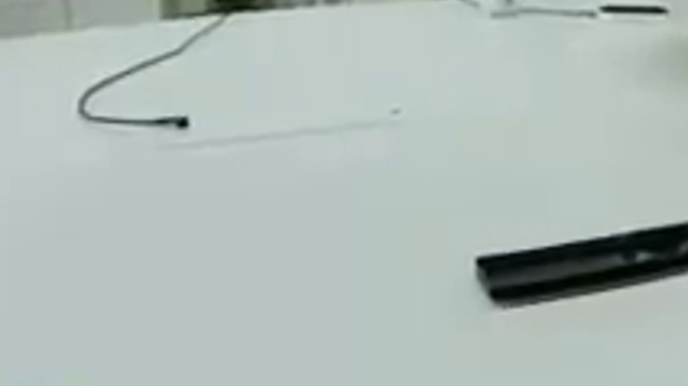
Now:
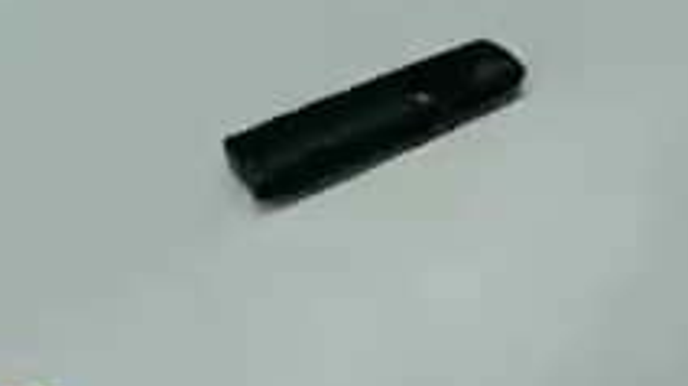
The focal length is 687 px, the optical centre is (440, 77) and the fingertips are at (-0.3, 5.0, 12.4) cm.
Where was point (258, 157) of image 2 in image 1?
[500, 274]
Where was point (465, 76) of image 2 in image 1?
[677, 244]
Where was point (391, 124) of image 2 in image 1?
[611, 268]
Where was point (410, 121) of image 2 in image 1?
[627, 267]
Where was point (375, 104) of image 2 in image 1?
[601, 253]
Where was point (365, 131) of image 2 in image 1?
[589, 271]
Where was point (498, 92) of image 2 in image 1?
out of view
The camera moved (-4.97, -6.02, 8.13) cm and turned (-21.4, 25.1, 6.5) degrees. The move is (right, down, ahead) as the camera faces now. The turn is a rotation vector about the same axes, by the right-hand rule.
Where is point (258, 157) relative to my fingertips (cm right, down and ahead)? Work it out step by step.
Match in image 1: (500, 274)
Lens distortion: small
Without the rotation = (500, 274) rotated by (21.4, -25.1, -6.5) degrees = (197, 22)
Parallax in y = 22 - 157 = -135 px
Pixels from centre = 22 - 77 = -55 px
Depth = (focal length · move down - pixels from centre · move ahead) / parallax = (687 · (-6.02) - (-55) · 8.13) / (-135) = (-4135.74 - (-447.15)) / (-135) = -3688.59 / (-135) = 27.3 cm
Right of the camera ≈ -7.5 cm
Down from the camera ≈ 3.3 cm
From the fingertips = (right, down, depth) - fingertips = (-7.5, 3.3, 27.3) - (-0.3, 5.0, 12.4) = (-7.2, -1.7, 14.9) cm
Between the fingers? no
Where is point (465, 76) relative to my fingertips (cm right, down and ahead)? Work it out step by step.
Match in image 1: (677, 244)
Lens distortion: too large to triangulate
Depth ≈ 33.8 cm
Right of the camera = (x - centre x) · depth / focal length = (465 - 440) · 33.8 / 687 = 1.2 cm
Down from the camera = (y - centre y) · depth / focal length = (76 - 77) · 33.8 / 687 = 0.0 cm
From the fingertips = (right, down, depth) - fingertips = (1.2, 0.0, 33.8) - (-0.3, 5.0, 12.4) = (1.5, -5.0, 21.4) cm
Between the fingers? no
